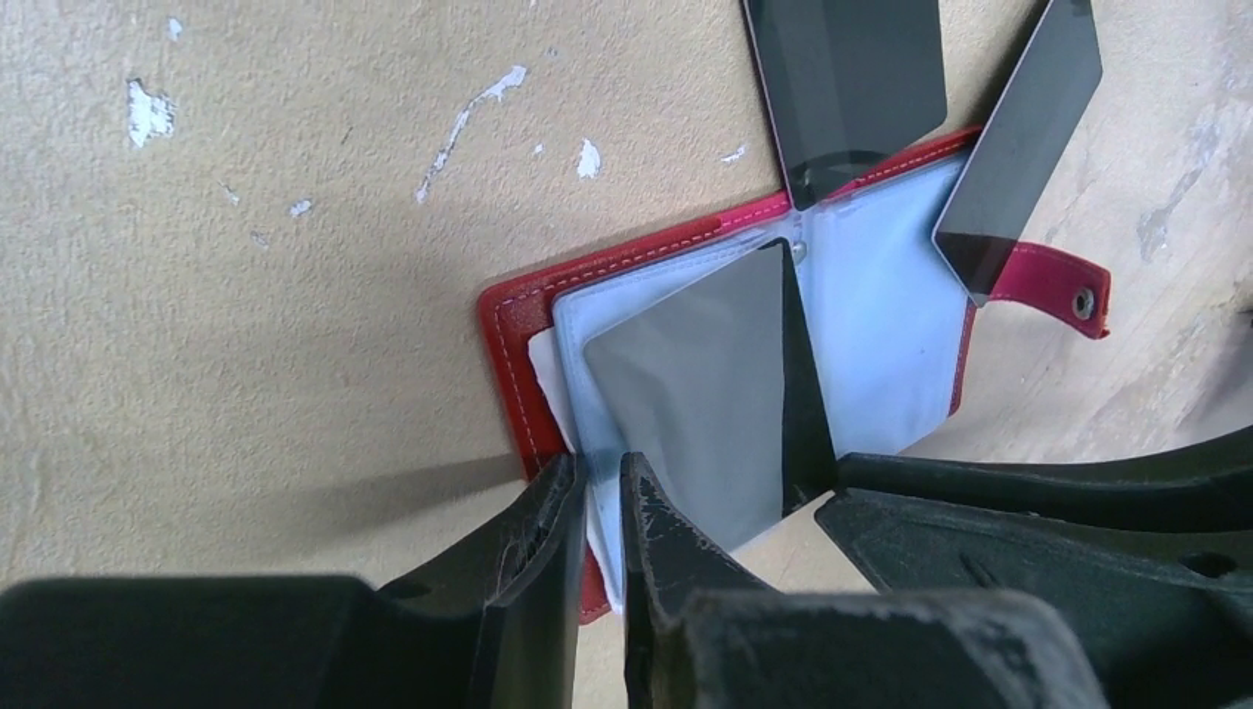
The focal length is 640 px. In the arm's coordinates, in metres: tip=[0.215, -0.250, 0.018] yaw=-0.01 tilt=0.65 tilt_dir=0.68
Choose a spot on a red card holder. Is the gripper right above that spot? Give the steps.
Red card holder: pixel (1046, 273)
Spot straight below the gripper: (582, 446)
Error right in the picture ≈ 0.148 m
Error up in the picture ≈ 0.029 m
Picture right, in the arm's axes = (cos(yaw), sin(yaw)) = (cos(-0.01), sin(-0.01)) = (1.000, -0.010)
Picture up, in the arm's axes = (-sin(yaw), cos(yaw)) = (0.010, 1.000)
Move = error right × picture right + error up × picture up = 0.148 × (1.000, -0.010) + 0.029 × (0.010, 1.000) = (0.148, 0.028) m
Goal = tip + move = (0.215, -0.250) + (0.148, 0.028) = (0.363, -0.222) m
Length of the move = √(0.148² + 0.028²) = 0.151 m
Lined up (within 0.02 m)? 0.151 ≥ 0.02, so no
